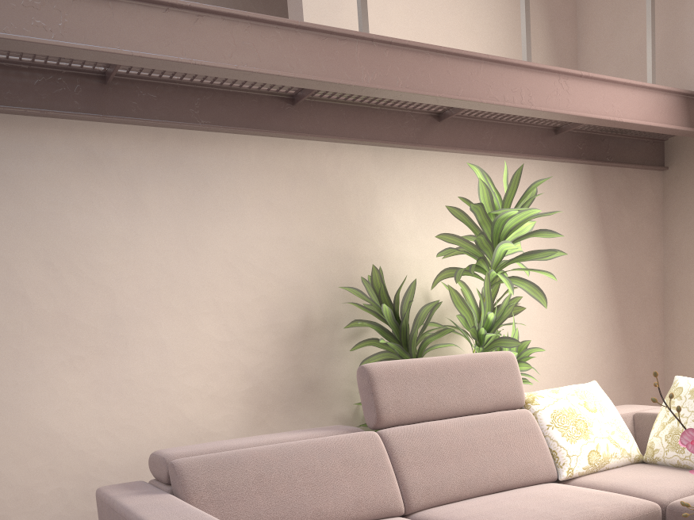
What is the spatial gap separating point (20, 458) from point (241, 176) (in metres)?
1.62

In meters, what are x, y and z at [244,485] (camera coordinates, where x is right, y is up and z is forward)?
(-0.34, -0.73, 2.30)

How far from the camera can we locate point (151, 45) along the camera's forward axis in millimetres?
2751

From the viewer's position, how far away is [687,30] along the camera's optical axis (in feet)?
14.0

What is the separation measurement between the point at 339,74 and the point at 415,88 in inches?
14.1

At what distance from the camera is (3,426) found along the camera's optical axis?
294 centimetres

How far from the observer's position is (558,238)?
4596 millimetres

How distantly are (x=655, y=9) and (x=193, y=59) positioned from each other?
2.90m

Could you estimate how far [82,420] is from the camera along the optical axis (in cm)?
309

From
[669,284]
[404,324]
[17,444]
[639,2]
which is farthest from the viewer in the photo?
[669,284]

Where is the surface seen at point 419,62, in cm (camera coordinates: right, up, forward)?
(31, 80, 331)

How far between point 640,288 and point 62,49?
3817 millimetres

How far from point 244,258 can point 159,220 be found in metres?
0.42

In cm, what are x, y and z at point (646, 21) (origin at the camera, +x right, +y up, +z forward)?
(155, 119, 410)

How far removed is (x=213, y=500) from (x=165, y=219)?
5.05 feet

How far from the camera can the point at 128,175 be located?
11.0 ft

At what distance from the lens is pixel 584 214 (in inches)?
186

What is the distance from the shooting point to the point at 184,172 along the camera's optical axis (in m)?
3.48

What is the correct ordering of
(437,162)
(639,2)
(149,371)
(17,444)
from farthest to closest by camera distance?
1. (639,2)
2. (437,162)
3. (149,371)
4. (17,444)

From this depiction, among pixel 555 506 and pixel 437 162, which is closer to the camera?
pixel 555 506

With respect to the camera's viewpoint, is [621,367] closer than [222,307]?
No

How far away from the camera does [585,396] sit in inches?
125

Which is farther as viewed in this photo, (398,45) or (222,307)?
(222,307)
